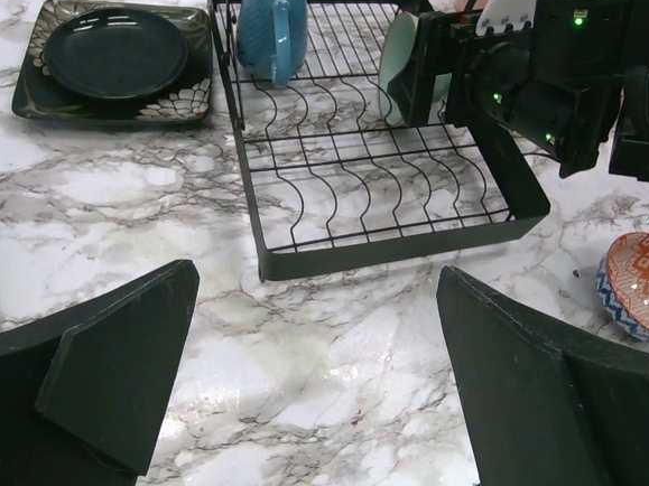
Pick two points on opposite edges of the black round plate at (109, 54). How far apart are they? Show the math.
Actual size ~ 14.9 cm
Opposite edges: (44, 53), (187, 53)
Size in pixels = 187 - 44 = 143 px
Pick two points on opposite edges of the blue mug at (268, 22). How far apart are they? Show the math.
Actual size ~ 7.4 cm
Opposite edges: (238, 22), (306, 22)
Size in pixels = 306 - 238 = 68 px
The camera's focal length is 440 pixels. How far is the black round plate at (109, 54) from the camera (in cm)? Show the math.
Depth = focal length * actual size / size in pixels = 440 * 14.9 / 143 = 45.8 cm
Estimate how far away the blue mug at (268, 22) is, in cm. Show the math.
Depth = focal length * actual size / size in pixels = 440 * 7.4 / 68 = 47.9 cm
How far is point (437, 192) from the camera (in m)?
0.500
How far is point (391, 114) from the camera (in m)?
0.512
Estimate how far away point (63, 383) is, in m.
0.082
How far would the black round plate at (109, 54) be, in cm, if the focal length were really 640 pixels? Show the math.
Depth = focal length * actual size / size in pixels = 640 * 14.9 / 143 = 66.7 cm
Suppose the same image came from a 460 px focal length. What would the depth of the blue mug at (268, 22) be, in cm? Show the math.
Depth = focal length * actual size / size in pixels = 460 * 7.4 / 68 = 50.1 cm
